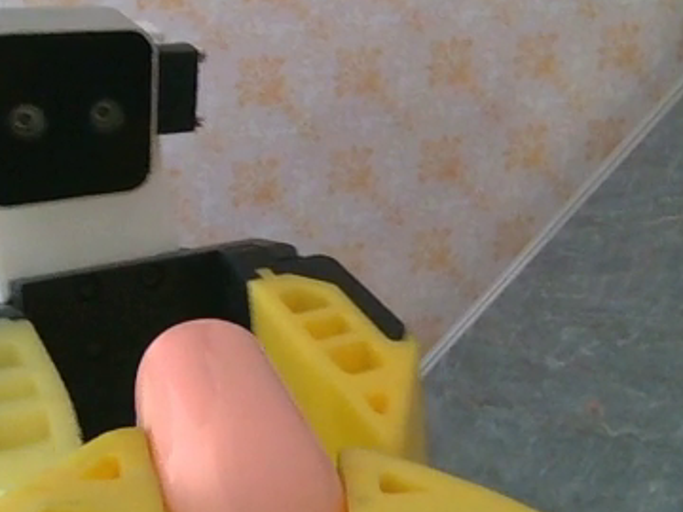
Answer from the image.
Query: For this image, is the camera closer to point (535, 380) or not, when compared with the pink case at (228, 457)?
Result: no
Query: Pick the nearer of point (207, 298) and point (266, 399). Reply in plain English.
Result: Of point (207, 298) and point (266, 399), the one in front from the camera's view is point (266, 399).
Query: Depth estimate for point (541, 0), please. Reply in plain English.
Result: The camera sees point (541, 0) at a depth of 73.5 cm.
